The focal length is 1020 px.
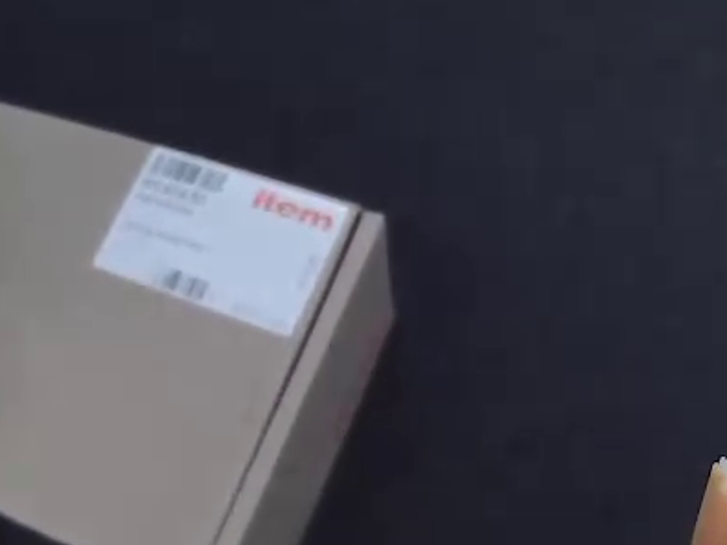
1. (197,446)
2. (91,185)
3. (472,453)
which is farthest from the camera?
(472,453)

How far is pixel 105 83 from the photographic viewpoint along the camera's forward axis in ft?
1.47

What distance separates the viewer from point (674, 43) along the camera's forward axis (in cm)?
43.7

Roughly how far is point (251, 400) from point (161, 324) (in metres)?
0.04

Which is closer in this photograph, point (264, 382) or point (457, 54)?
point (264, 382)

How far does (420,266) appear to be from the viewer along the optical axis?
0.40m

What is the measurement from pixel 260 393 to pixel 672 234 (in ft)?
0.65

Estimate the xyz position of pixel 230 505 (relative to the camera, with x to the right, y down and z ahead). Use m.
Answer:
(-0.037, 0.065, 0.276)

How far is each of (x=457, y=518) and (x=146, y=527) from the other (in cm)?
12.7

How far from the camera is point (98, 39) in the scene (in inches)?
18.14

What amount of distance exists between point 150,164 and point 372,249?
7.8 cm

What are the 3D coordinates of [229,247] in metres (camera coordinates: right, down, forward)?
(-0.041, -0.008, 0.308)

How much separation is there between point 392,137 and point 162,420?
18.4cm

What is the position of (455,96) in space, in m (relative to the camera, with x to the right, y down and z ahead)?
(0.040, -0.076, 0.430)

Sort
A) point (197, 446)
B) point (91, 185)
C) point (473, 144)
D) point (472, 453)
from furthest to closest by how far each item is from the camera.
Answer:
point (473, 144)
point (472, 453)
point (91, 185)
point (197, 446)

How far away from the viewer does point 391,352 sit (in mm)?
385

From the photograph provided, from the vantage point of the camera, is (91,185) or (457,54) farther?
(457,54)

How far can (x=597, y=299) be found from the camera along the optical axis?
0.39 meters

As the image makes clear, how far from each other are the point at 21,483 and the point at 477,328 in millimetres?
183

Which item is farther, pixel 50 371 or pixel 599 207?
pixel 599 207

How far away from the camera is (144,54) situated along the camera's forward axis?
0.45 metres

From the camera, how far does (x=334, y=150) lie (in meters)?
0.42

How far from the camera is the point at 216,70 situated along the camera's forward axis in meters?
0.45
